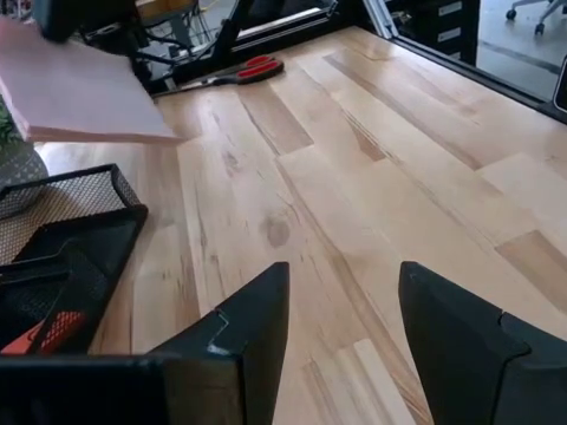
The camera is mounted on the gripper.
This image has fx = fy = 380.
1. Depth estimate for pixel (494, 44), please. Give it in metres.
Roughly 2.26 m.
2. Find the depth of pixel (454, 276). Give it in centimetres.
Roughly 22 cm.
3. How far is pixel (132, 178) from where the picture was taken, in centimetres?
Roughly 42 cm.
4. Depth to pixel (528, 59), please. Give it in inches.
Roughly 79 in.
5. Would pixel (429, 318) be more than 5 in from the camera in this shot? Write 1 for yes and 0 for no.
0
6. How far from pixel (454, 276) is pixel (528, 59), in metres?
Roughly 2.37 m.
